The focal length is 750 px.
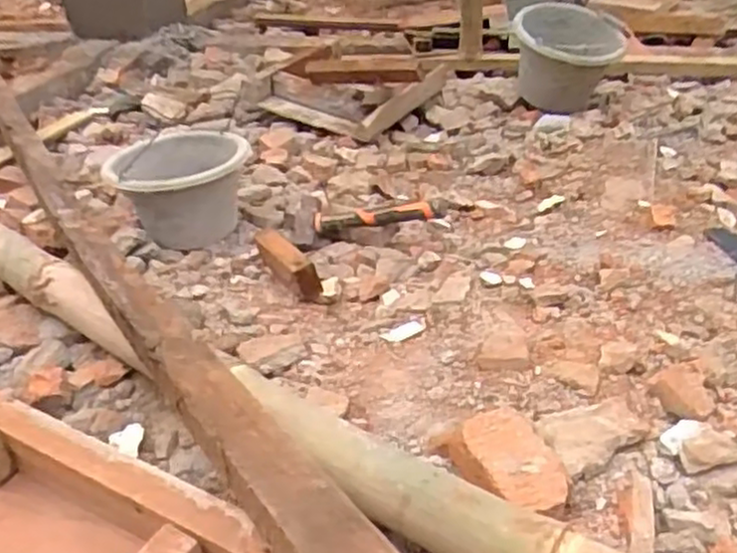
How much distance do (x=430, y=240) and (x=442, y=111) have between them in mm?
627

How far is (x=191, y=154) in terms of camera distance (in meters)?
1.473

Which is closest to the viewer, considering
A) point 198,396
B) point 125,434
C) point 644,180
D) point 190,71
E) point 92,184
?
point 198,396

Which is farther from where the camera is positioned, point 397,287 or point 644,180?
point 644,180

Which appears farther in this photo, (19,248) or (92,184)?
(92,184)

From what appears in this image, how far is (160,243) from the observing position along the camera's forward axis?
4.434 feet

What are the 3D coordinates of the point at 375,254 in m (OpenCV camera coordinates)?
(0.012, -0.038, 1.278)

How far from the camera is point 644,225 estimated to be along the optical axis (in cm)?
129.1

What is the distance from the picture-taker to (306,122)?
187.4 centimetres

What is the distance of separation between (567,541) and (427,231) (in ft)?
2.561

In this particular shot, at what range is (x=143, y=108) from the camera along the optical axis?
205.4 cm

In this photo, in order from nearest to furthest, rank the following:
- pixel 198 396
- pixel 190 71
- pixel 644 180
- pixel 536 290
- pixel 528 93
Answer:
pixel 198 396, pixel 536 290, pixel 644 180, pixel 528 93, pixel 190 71

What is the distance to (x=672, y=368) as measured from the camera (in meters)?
0.921

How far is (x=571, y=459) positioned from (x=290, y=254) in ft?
1.795

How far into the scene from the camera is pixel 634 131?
1603 mm

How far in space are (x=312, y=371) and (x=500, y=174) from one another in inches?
30.14

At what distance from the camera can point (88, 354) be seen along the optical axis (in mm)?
1060

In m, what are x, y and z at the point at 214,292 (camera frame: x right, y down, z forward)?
(-0.246, 0.026, 1.208)

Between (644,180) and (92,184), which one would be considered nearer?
(644,180)

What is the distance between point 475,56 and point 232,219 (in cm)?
103.3

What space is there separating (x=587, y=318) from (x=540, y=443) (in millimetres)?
295

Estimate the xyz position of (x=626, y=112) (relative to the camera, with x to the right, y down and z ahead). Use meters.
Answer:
(0.584, -0.371, 1.667)

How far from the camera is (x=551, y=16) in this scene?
1769 millimetres
